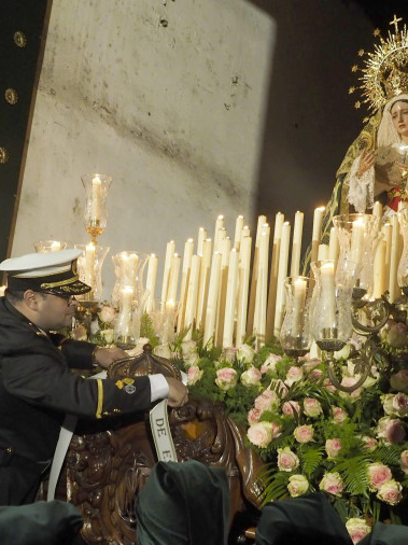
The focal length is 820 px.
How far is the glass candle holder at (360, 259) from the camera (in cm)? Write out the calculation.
Edges: (359, 213), (354, 292)
Real span ≈ 27.1 cm
Apparent span = √((359 − 354)² + (292 − 213)²) = 79 px
Depth = focal length × real span / apparent span = 820 × 27.1 / 79 = 281.3 cm
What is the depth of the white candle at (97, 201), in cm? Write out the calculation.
Edges: (95, 174), (99, 221)
Real span ≈ 22.0 cm
Apparent span = √((99 − 95)² + (221 − 174)²) = 47 px
Depth = focal length × real span / apparent span = 820 × 22.0 / 47 = 383.8 cm
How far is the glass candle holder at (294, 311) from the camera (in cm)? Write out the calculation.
Edges: (296, 277), (297, 357)
Real span ≈ 27.2 cm
Apparent span = √((297 − 296)² + (357 − 277)²) = 80 px
Depth = focal length × real span / apparent span = 820 × 27.2 / 80 = 278.8 cm
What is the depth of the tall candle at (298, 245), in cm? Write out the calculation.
Edges: (300, 211), (294, 279)
Real span ≈ 32.7 cm
Apparent span = √((300 − 294)² + (279 − 211)²) = 68 px
Depth = focal length × real span / apparent span = 820 × 32.7 / 68 = 394.3 cm
